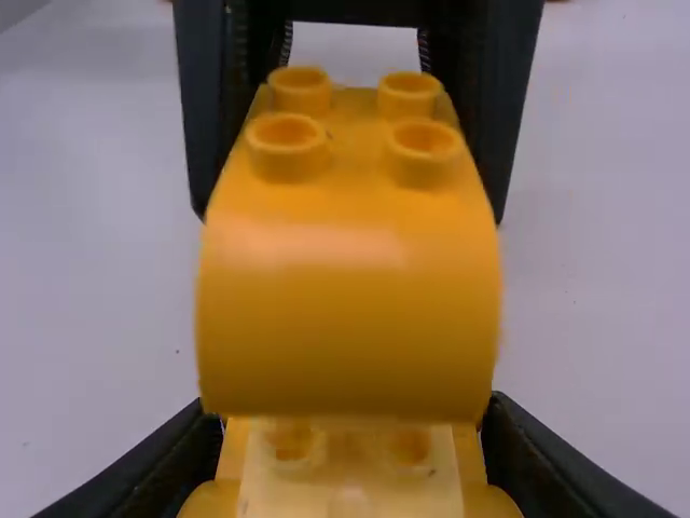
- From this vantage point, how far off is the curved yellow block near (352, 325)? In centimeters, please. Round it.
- 5 centimeters
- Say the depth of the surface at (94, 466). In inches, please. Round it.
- 4 inches
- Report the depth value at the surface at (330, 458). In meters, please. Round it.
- 0.06 meters
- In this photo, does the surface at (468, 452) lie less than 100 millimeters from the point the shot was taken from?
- yes
